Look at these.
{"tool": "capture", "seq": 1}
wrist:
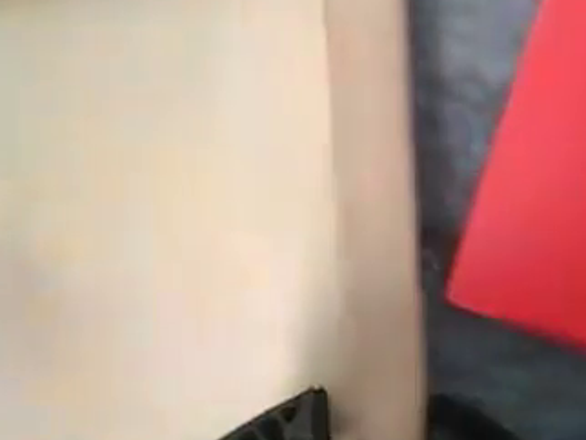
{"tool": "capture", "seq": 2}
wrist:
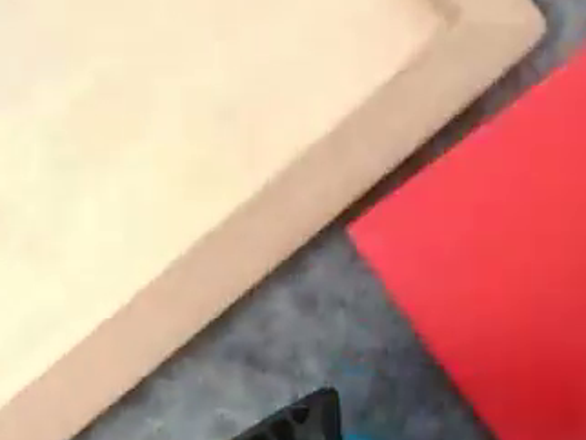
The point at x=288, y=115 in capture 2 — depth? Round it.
13 centimetres or so.
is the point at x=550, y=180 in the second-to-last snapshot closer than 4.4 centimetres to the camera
no
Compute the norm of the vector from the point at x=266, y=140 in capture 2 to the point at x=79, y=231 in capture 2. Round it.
Estimated: 3 centimetres.
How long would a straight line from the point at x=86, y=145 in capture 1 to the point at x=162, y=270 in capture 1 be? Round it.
2 centimetres or so.
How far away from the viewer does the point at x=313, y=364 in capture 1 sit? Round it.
12 centimetres from the camera.
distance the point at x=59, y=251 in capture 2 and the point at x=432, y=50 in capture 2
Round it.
Around 6 centimetres.
